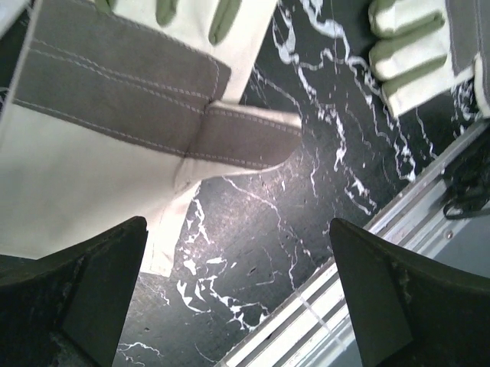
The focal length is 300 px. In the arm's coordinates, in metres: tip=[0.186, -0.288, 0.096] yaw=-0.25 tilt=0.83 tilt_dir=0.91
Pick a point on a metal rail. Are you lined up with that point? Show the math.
Metal rail: at (325, 291)
Going straight down, the gripper lands at: (194, 197)
Offset right in the picture ~ 0.127 m
Offset up in the picture ~ -0.101 m
Picture right, in the arm's axes = (cos(yaw), sin(yaw)) = (cos(-0.25), sin(-0.25)) = (0.969, -0.247)
Picture up, in the arm's axes = (-sin(yaw), cos(yaw)) = (0.247, 0.969)
Move = offset right * picture right + offset up * picture up = 0.127 * (0.969, -0.247) + (-0.101) * (0.247, 0.969) = (0.098, -0.129) m
New position = tip + move = (0.186, -0.288) + (0.098, -0.129) = (0.284, -0.417) m
Length of the move = sqrt(0.098**2 + (-0.129)**2) = 0.162 m
Lined up (within 0.02 m)? 0.162 >= 0.02, so no
